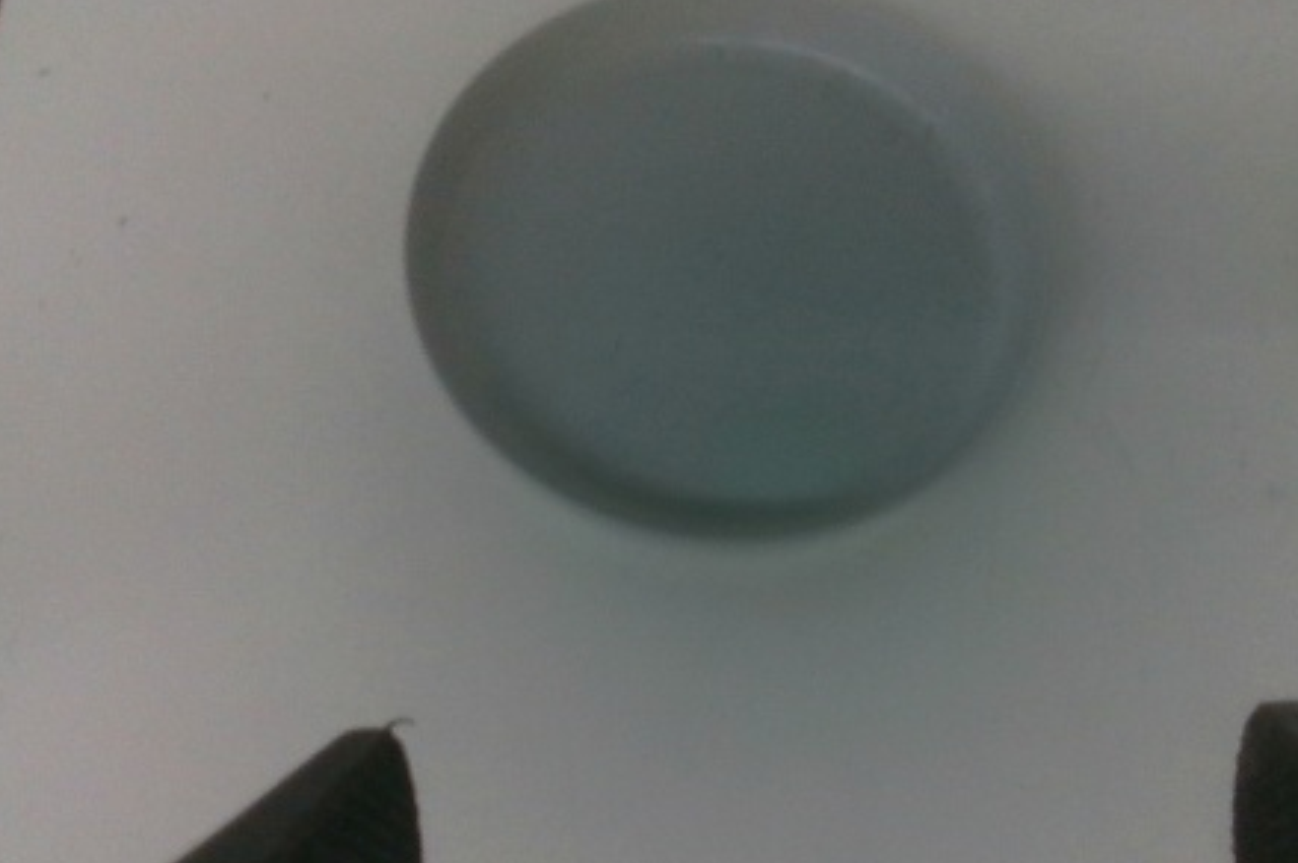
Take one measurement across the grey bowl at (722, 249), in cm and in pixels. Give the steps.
Physical size ≈ 18.8 cm
Edges: (406, 257), (1051, 257)
Apparent size = 1051 − 406 = 645 px
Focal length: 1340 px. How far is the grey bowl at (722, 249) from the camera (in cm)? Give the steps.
Depth = focal length × physical size ÷ apparent size = 1340 × 18.8 ÷ 645 = 39.1 cm
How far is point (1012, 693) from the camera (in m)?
0.354
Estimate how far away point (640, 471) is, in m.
0.366
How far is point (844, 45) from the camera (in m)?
0.419
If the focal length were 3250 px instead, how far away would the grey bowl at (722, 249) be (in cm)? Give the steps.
Depth = focal length × physical size ÷ apparent size = 3250 × 18.8 ÷ 645 = 94.7 cm
